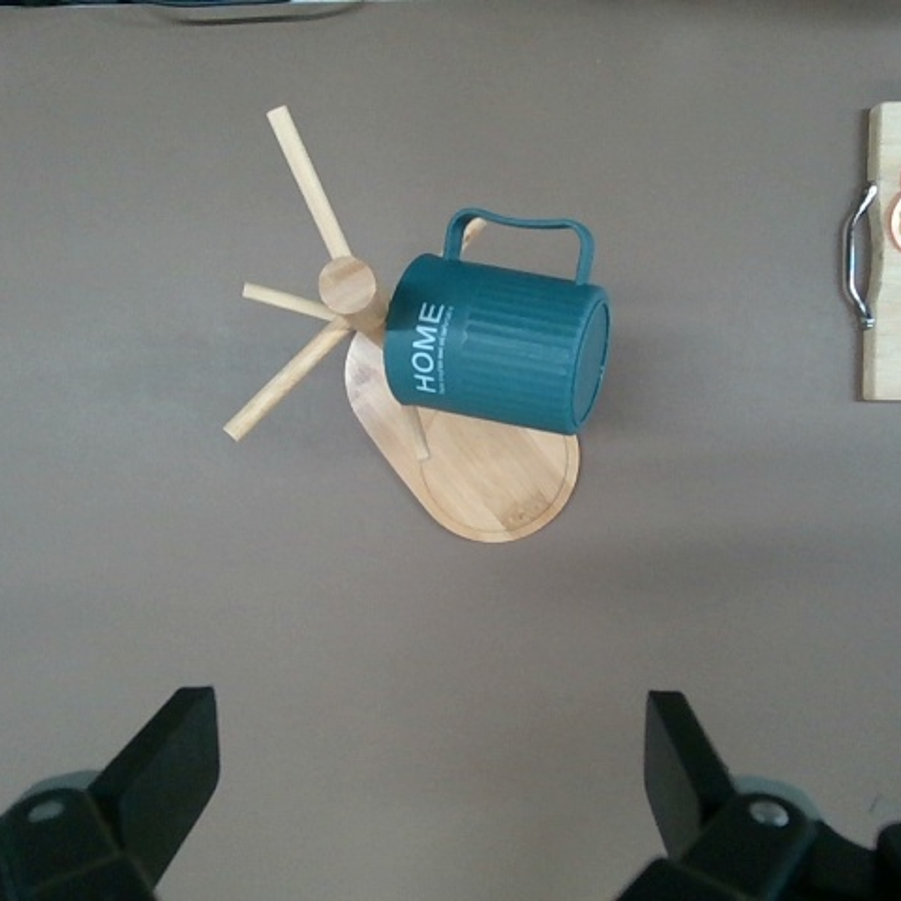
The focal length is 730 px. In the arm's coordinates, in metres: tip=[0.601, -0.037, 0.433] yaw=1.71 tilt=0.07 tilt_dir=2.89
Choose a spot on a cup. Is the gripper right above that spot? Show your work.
Cup: at (500, 346)
Spot straight below the gripper: (451, 523)
Error right in the picture ≈ 0.029 m
Error up in the picture ≈ 0.111 m
Picture right, in the arm's axes = (cos(yaw), sin(yaw)) = (cos(1.71), sin(1.71)) = (-0.139, 0.990)
Picture up, in the arm's axes = (-sin(yaw), cos(yaw)) = (-0.990, -0.139)
Move = error right × picture right + error up × picture up = 0.029 × (-0.139, 0.990) + 0.111 × (-0.990, -0.139) = (-0.114, 0.013) m
Goal = tip + move = (0.601, -0.037) + (-0.114, 0.013) = (0.487, -0.024) m
Length of the move = √((-0.114)² + 0.013²) = 0.115 m
Lined up (within 0.02 m)? 0.115 ≥ 0.02, so no
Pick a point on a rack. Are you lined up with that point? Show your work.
Rack: at (350, 288)
Spot straight below the gripper: (451, 523)
Error right in the picture ≈ -0.036 m
Error up in the picture ≈ 0.132 m
Picture right, in the arm's axes = (cos(yaw), sin(yaw)) = (cos(1.71), sin(1.71)) = (-0.139, 0.990)
Picture up, in the arm's axes = (-sin(yaw), cos(yaw)) = (-0.990, -0.139)
Move = error right × picture right + error up × picture up = -0.036 × (-0.139, 0.990) + 0.132 × (-0.990, -0.139) = (-0.126, -0.054) m
Goal = tip + move = (0.601, -0.037) + (-0.126, -0.054) = (0.475, -0.091) m
Length of the move = √((-0.126)² + (-0.054)²) = 0.137 m
Lined up (within 0.02 m)? 0.137 ≥ 0.02, so no
